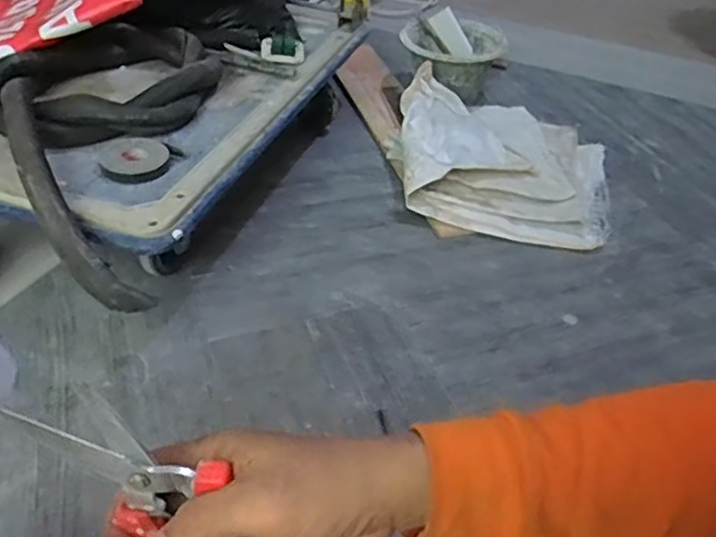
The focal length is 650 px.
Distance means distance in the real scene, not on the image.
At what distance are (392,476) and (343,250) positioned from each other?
84.4 cm

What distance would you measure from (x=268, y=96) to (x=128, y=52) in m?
0.261

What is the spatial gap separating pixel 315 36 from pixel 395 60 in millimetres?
535

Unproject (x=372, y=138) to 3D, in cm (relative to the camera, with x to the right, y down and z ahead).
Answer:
(3.1, -28.7, 144.3)

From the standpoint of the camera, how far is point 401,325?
3.379ft

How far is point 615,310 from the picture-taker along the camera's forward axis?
1.089 metres

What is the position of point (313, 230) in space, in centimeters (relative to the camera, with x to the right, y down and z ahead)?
(-8.1, -7.0, 118.4)

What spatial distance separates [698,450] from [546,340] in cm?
71.1

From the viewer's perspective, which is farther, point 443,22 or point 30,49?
point 443,22

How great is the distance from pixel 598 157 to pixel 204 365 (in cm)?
95.8

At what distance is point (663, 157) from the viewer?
4.742 feet

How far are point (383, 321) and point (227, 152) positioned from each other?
35.8 centimetres

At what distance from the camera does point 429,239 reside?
118.7 centimetres

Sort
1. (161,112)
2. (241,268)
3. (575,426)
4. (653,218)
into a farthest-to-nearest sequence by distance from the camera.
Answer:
1. (653,218)
2. (241,268)
3. (161,112)
4. (575,426)

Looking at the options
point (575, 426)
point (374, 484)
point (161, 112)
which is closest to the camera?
point (374, 484)

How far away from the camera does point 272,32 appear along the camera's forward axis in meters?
1.312

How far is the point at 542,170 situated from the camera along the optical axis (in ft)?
4.356

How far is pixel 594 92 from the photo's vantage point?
165.9 cm

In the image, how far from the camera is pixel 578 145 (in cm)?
144.3

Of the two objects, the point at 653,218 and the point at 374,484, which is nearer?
the point at 374,484

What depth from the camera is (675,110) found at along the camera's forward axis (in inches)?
64.06

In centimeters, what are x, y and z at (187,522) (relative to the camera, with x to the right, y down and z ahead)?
(-7.5, 11.1, 28.5)

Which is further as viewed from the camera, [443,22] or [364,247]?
[443,22]
